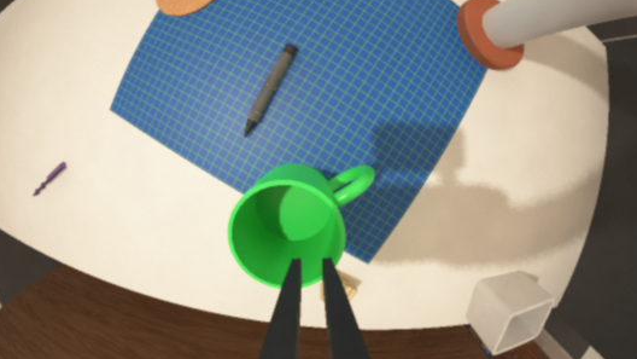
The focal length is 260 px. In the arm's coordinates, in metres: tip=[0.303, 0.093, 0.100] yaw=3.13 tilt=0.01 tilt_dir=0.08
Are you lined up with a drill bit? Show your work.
Drill bit: at (51, 177)
Going straight down, the gripper lands at: (311, 185)
Error right in the image ≈ -0.371 m
Error up in the image ≈ 0.027 m
Image right, in the arm's axes = (cos(yaw), sin(yaw)) = (cos(3.13), sin(3.13)) = (-1.000, 0.012)
Image up, in the arm's axes = (-sin(yaw), cos(yaw)) = (-0.012, -1.000)
Move = error right · image right + error up · image up = -0.371 · (-1.000, 0.012) + 0.027 · (-0.012, -1.000) = (0.371, -0.031) m
Target = tip + move = (0.303, 0.093) + (0.371, -0.031) = (0.674, 0.062) m
Length of the move = √(0.371² + (-0.031)²) = 0.372 m
Lined up (within 0.02 m)? 0.372 ≥ 0.02, so no
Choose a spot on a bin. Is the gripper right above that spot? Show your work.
Bin: at (504, 304)
Going straight down, the gripper lands at: (311, 185)
Error right in the image ≈ 0.221 m
Error up in the image ≈ -0.129 m
Image right, in the arm's axes = (cos(yaw), sin(yaw)) = (cos(3.13), sin(3.13)) = (-1.000, 0.012)
Image up, in the arm's axes = (-sin(yaw), cos(yaw)) = (-0.012, -1.000)
Move = error right · image right + error up · image up = 0.221 · (-1.000, 0.012) + (-0.129) · (-0.012, -1.000) = (-0.219, 0.132) m
Target = tip + move = (0.303, 0.093) + (-0.219, 0.132) = (0.084, 0.225) m
Length of the move = √((-0.219)² + 0.132²) = 0.256 m
Lined up (within 0.02 m)? 0.256 ≥ 0.02, so no
